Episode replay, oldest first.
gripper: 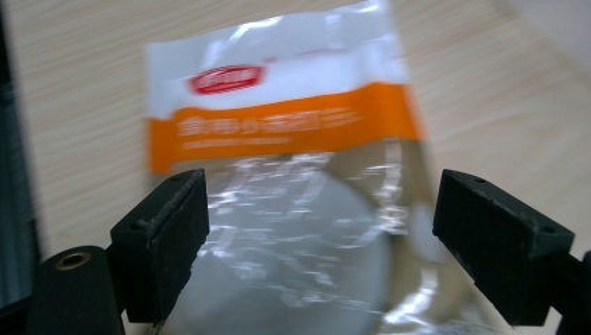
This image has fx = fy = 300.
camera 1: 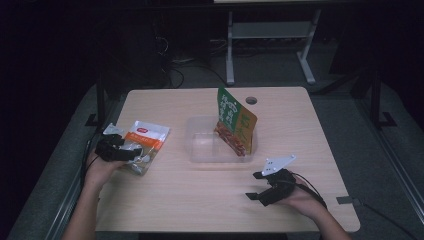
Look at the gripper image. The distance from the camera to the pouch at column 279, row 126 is 0.164 m.
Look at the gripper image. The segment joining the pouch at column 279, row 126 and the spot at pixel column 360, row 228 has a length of 0.068 m.
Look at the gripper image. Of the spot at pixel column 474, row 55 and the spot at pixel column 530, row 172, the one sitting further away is the spot at pixel column 474, row 55.
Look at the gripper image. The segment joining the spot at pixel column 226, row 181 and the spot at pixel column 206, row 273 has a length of 0.042 m.
